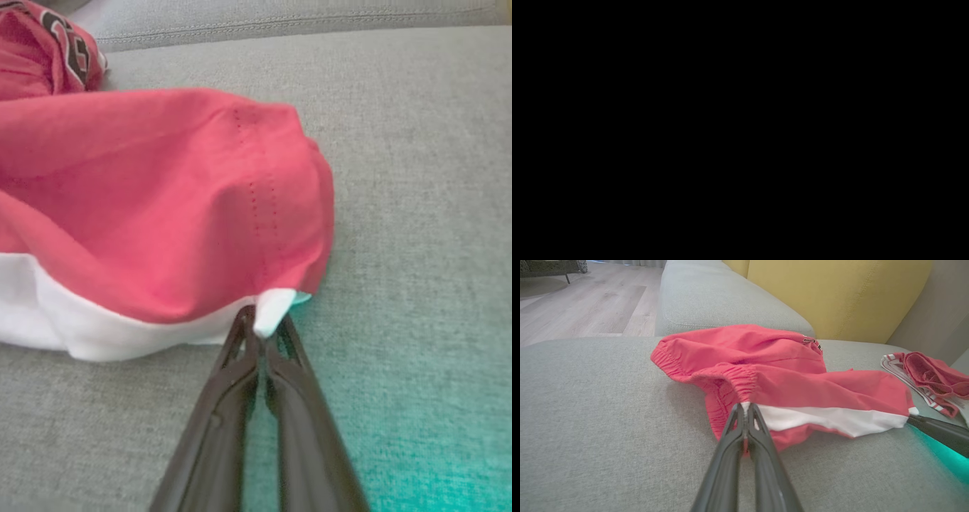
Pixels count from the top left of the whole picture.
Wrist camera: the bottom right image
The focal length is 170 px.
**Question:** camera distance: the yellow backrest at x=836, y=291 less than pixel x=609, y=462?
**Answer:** No.

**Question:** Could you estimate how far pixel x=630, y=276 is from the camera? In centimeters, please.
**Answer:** The camera is 207.4 centimeters from pixel x=630, y=276.

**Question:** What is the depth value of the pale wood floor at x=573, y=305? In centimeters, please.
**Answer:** 120.9 centimeters.

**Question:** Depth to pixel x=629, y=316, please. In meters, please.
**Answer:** Pixel x=629, y=316 sits about 1.212 meters away.

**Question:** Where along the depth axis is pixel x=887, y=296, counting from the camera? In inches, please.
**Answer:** Roughly 21.5 inches from the viewpoint.

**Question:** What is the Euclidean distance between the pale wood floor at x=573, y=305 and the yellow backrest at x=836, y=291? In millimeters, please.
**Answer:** approx 1748 millimeters

